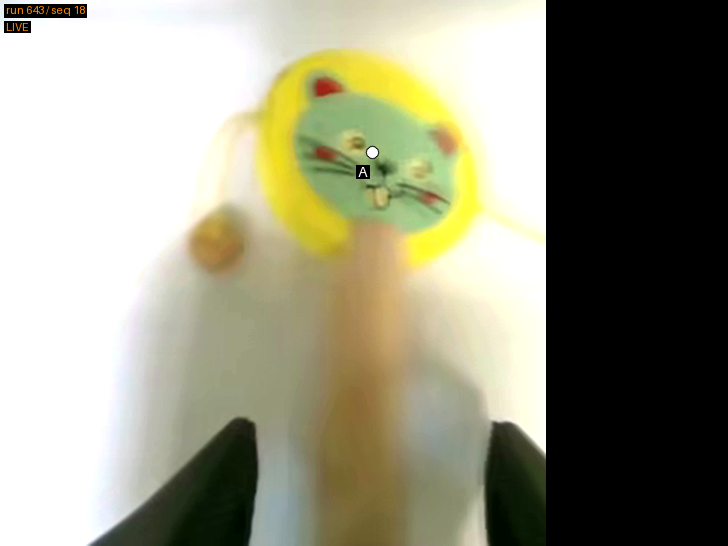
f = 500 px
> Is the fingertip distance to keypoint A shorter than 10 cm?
Yes
